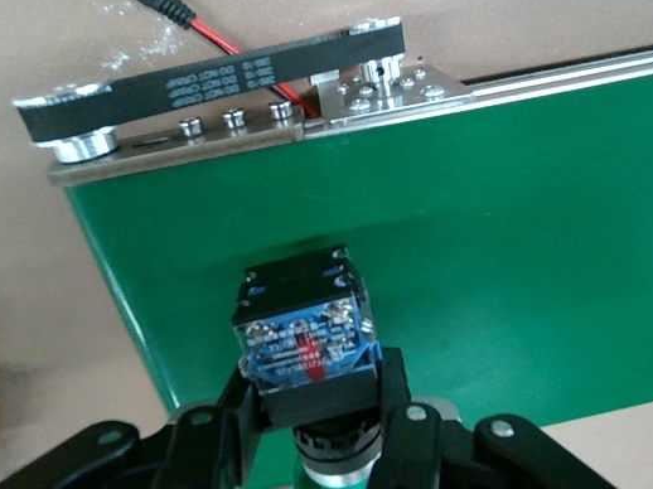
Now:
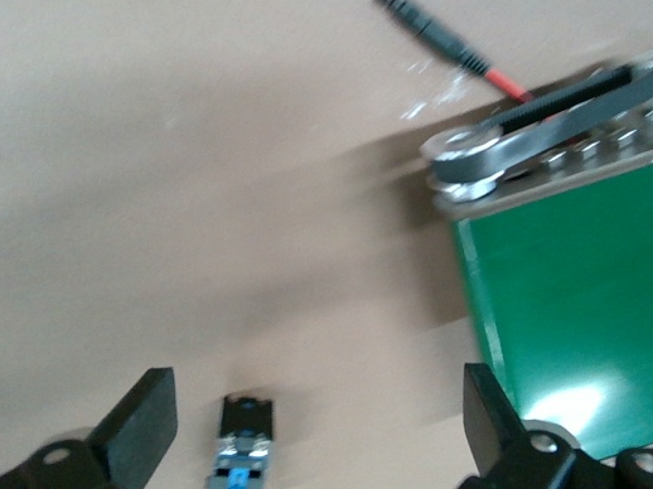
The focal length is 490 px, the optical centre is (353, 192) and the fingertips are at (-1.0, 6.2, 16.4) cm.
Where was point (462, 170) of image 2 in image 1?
[55, 122]
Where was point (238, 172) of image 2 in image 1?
out of view
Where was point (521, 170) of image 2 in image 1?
[162, 137]
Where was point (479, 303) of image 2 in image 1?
[111, 281]
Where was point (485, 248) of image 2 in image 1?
[102, 222]
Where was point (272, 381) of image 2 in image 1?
out of view
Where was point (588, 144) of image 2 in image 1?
[235, 111]
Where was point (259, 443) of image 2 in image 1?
out of view
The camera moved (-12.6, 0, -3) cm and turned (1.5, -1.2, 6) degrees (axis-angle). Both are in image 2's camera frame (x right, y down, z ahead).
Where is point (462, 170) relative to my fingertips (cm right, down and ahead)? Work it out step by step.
Same point in image 1: (55, 122)
Lens distortion: small
Corrected for the turn = (55, 122) rotated by (-1.5, 1.2, -6) degrees = (65, 166)
Parallax in x = 65 - 462 = -397 px
Pixels from centre = 65 - 353 = -288 px
Depth = (focal length × move right - pixels from centre × move ahead) / parallax = (490 × (-12.6) - (-288) × (-3)) / (-397) = (-6174 - 864) / (-397) = -7038 / (-397) = 17.7 cm
Right of the camera = (x - centre x) × depth / focal length = (462 - 353) × 17.7 / 490 = 3.9 cm
Down from the camera = (y - centre y) × depth / focal length = (170 - 192) × 17.7 / 490 = -0.8 cm
From the fingertips = (right, down, depth) - fingertips = (3.9, -0.8, 17.7) - (-1.0, 6.2, 16.4) = (4.9, -7.0, 1.3) cm
Is that point where the fingertips would close? no
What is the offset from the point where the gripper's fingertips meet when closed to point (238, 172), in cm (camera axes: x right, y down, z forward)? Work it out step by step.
Same point in image 1: out of view, so can't triangulate
Estimated depth ≈ 23.1 cm
Right of the camera = (x - centre x) × depth / focal length = (238 - 353) × 23.1 / 490 = -5.4 cm
Down from the camera = (y - centre y) × depth / focal length = (172 - 192) × 23.1 / 490 = -0.9 cm
From the fingertips = (right, down, depth) - fingertips = (-5.4, -0.9, 23.1) - (-1.0, 6.2, 16.4) = (-4.4, -7.1, 6.7) cm
Is that point where the fingertips would close? no
